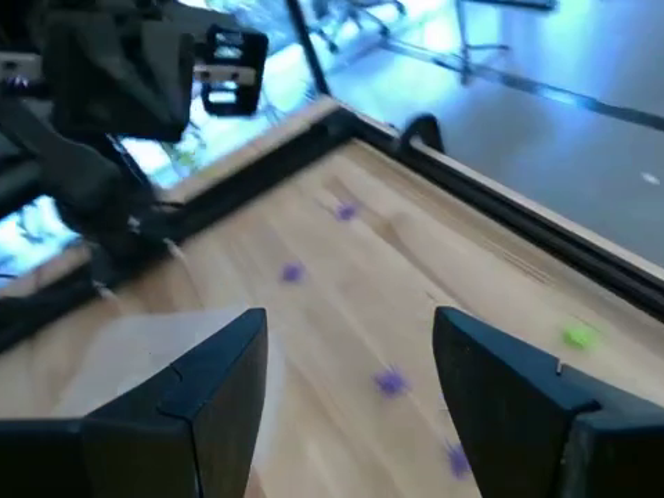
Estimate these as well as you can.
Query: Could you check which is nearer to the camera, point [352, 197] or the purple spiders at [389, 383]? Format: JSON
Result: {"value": "purple spiders at [389, 383]"}
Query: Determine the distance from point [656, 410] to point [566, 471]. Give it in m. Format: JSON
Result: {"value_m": 0.016}
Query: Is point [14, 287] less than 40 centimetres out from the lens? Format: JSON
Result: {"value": false}
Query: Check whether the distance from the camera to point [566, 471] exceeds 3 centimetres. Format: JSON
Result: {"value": true}
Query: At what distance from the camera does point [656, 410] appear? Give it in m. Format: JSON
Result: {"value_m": 0.063}
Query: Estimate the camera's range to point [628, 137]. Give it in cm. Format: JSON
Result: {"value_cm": 175.0}
